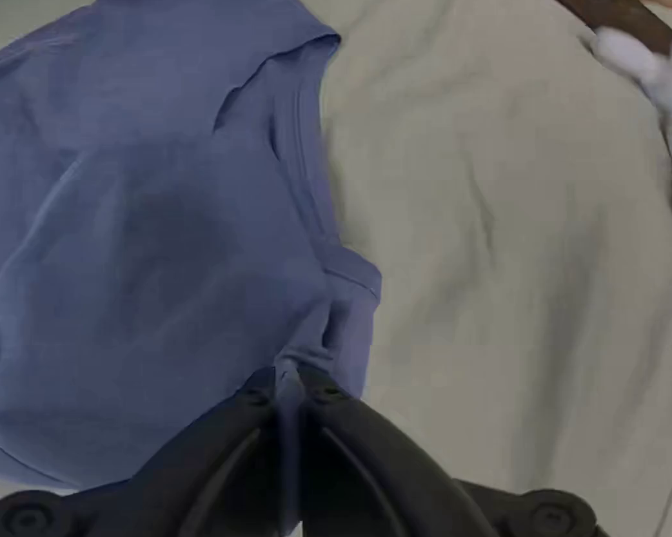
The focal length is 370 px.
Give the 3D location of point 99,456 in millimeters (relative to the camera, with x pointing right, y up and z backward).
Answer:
(-104, -91, -132)

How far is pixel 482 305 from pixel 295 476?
0.120 m

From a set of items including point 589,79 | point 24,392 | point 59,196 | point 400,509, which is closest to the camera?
point 400,509

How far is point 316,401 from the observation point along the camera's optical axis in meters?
0.089

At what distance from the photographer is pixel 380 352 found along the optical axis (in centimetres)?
16.3

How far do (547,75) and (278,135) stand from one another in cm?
22.4

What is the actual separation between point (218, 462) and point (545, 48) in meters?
0.366

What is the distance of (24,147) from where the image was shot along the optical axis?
0.625 feet

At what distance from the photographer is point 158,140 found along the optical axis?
0.200m

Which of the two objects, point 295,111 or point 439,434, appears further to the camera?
point 295,111

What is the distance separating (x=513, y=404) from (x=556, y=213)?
0.111 meters

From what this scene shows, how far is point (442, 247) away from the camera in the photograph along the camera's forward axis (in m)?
0.182

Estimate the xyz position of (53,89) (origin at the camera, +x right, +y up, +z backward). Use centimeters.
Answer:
(-21.7, 13.5, -20.1)

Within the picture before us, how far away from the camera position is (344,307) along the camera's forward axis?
16.3 cm

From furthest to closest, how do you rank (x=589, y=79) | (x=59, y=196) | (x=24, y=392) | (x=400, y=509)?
(x=589, y=79)
(x=59, y=196)
(x=24, y=392)
(x=400, y=509)

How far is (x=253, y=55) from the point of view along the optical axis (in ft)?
0.733

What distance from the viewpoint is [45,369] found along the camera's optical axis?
5.80 inches

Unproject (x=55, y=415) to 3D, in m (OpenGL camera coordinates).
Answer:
(-0.137, -0.080, -0.139)

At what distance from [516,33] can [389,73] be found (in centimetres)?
15.0

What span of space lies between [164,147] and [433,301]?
6.99 inches

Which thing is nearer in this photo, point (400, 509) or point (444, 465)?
point (400, 509)

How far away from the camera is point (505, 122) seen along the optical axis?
0.708ft
